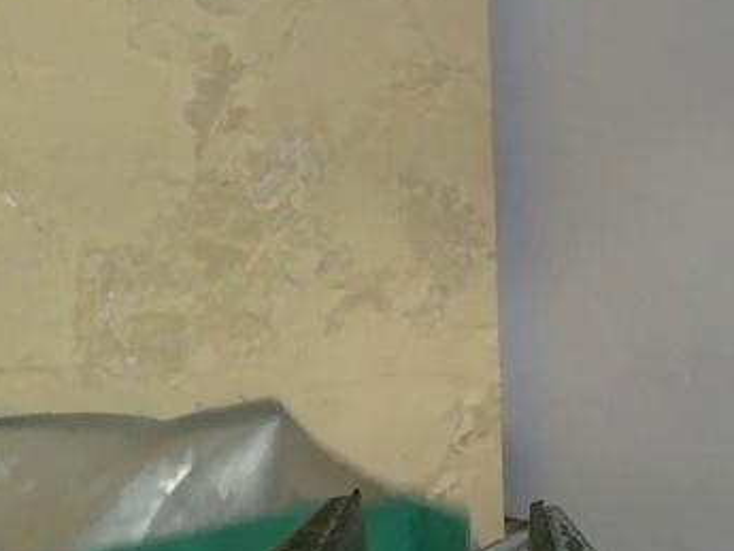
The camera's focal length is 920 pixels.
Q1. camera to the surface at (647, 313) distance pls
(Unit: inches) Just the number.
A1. 29.2

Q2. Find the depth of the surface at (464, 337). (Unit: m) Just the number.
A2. 0.783

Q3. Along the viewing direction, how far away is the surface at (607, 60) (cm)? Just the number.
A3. 75.1

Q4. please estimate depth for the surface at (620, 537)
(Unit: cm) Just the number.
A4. 77.9

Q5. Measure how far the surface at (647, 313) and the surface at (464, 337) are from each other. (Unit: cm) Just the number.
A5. 15.7

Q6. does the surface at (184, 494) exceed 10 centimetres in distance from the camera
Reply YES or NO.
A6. YES.

